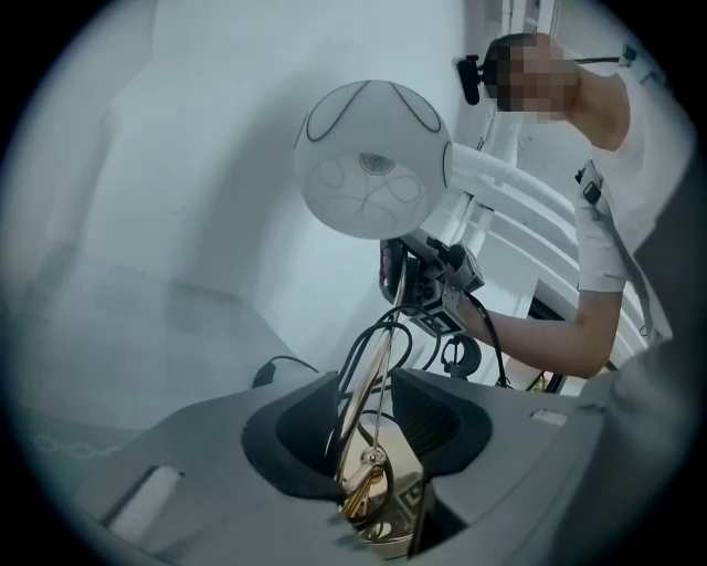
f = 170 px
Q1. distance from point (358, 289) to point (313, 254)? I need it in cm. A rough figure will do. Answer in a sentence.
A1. I'd say 54 centimetres.

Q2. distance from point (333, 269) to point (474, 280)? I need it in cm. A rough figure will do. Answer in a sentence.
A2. I'd say 53 centimetres.

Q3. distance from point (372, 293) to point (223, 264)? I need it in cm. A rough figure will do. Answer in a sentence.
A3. I'd say 104 centimetres.

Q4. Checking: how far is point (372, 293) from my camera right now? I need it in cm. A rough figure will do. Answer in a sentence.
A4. The depth is 125 centimetres.

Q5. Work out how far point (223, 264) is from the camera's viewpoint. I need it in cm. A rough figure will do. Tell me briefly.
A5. About 30 centimetres.

